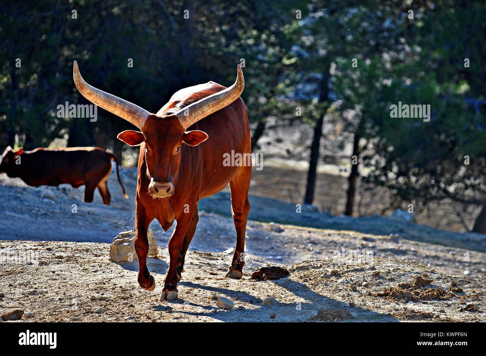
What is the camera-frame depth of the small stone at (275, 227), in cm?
1306.2
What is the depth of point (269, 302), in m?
6.617
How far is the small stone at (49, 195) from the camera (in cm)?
1204.7
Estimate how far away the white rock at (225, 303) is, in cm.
635.9
